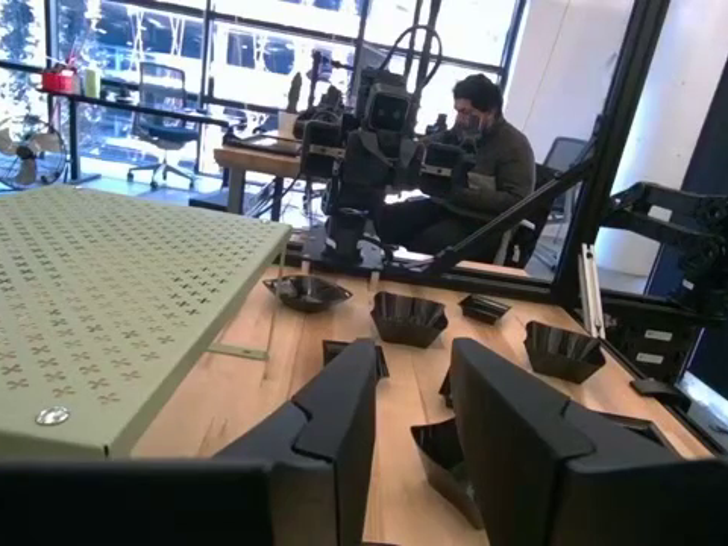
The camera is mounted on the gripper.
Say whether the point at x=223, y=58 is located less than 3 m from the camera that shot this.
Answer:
No.
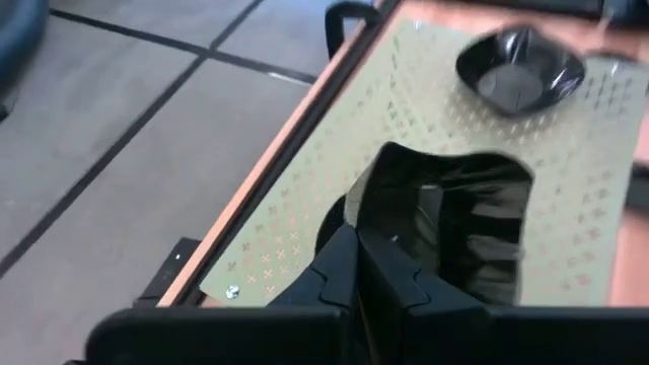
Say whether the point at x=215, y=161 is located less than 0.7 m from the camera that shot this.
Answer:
No.
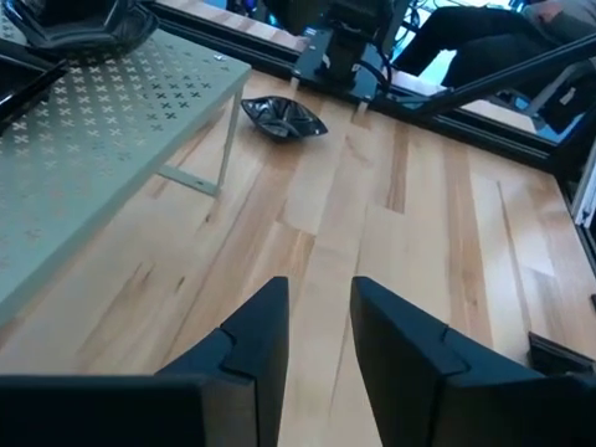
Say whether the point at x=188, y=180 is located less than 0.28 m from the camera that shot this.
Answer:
No.
